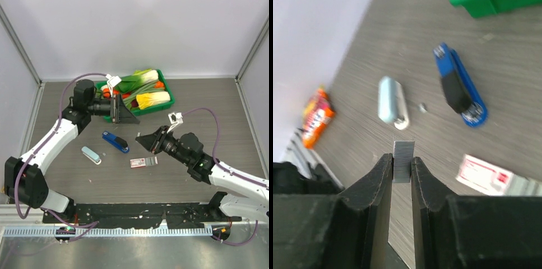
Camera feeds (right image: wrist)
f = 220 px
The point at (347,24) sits 67.0 centimeters from the camera.
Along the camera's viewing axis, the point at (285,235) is 3.0 centimeters out.
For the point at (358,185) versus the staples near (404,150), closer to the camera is the point at (358,185).
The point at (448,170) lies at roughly 33.1 centimeters from the camera.
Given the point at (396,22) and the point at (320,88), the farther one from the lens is the point at (320,88).
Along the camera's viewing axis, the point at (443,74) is 31.6 centimeters out.
